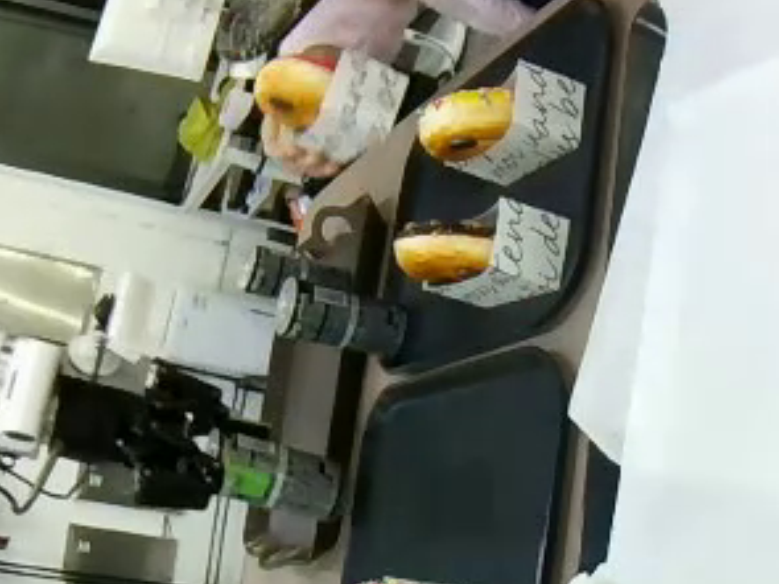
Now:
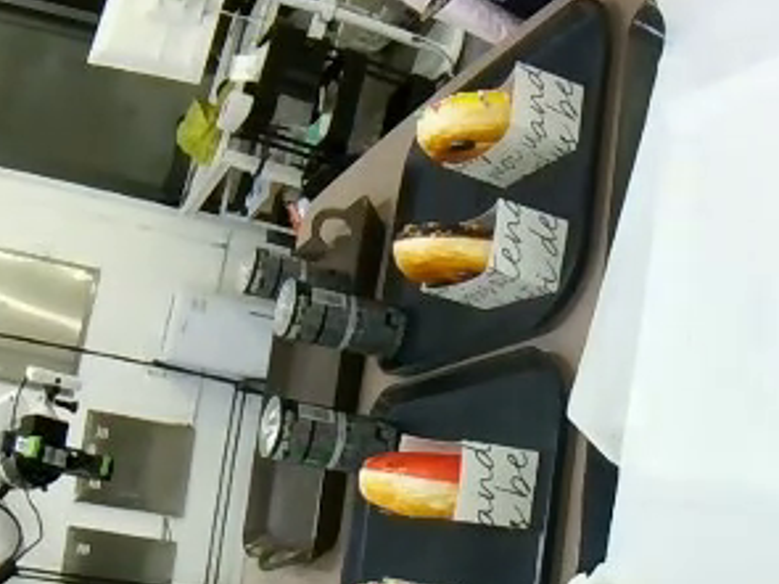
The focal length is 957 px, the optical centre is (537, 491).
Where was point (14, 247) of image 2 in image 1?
[16, 244]
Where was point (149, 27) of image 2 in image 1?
[150, 25]
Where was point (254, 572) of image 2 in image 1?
[255, 570]
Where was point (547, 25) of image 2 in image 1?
[549, 23]
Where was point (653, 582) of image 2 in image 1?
[654, 582]
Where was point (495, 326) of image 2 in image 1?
[496, 324]
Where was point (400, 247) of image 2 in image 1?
[401, 245]
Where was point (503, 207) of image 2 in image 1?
[504, 205]
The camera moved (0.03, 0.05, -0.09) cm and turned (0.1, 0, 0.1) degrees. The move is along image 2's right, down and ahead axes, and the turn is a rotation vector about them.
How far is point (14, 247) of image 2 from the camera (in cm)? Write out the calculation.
Match in image 1: (16, 244)
Lens distortion: too large to triangulate
Estimated depth ≈ 355.9 cm
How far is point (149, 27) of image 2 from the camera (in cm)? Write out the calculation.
Match in image 1: (150, 25)
Lens distortion: too large to triangulate
Estimated depth ≈ 236.5 cm
